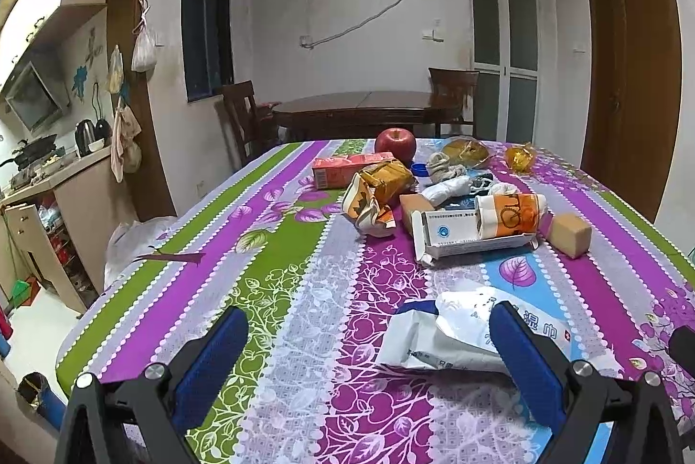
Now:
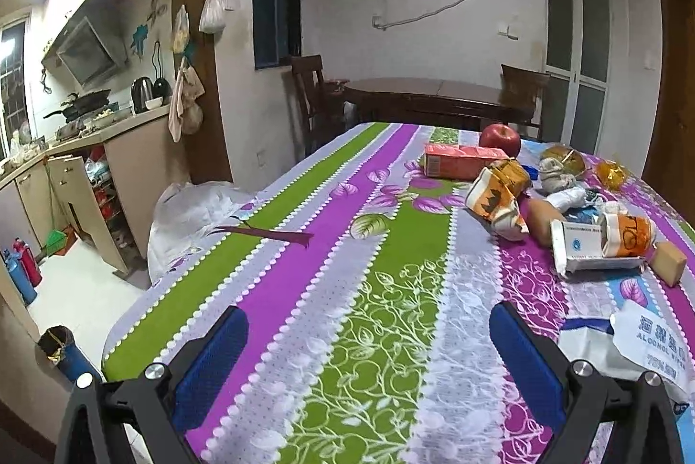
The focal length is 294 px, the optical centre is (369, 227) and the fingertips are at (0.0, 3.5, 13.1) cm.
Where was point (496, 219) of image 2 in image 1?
[359, 219]
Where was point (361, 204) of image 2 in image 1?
[251, 222]
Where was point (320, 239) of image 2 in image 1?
[210, 257]
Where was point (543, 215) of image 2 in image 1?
[409, 208]
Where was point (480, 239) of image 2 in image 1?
[348, 240]
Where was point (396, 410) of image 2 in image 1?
[240, 386]
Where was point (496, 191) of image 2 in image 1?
[363, 193]
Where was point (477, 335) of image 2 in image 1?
[320, 324]
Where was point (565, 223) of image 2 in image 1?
[428, 213]
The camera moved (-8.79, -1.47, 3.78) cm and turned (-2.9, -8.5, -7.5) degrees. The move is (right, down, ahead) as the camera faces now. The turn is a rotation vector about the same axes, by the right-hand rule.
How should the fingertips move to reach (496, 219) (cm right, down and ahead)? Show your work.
In image 1: (359, 219)
Lens distortion: too large to triangulate
Depth by eye ≈ 27.1 cm
Right of the camera ≈ 12.5 cm
Down from the camera ≈ -0.8 cm
Offset = (right, down, depth) - fingertips = (12.5, -0.8, 27.1) - (0.0, 3.5, 13.1) = (12.5, -4.3, 14.0) cm
Between the fingers? no
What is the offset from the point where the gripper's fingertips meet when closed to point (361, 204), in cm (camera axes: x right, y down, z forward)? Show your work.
In image 1: (251, 222)
Lens distortion: too large to triangulate
Depth by eye ≈ 34.6 cm
Right of the camera = (x - centre x) × depth / focal length = (361 - 369) × 34.6 / 294 = -0.9 cm
Down from the camera = (y - centre y) × depth / focal length = (204 - 227) × 34.6 / 294 = -2.7 cm
Offset = (right, down, depth) - fingertips = (-0.9, -2.7, 34.6) - (0.0, 3.5, 13.1) = (-0.9, -6.2, 21.5) cm
Between the fingers? no
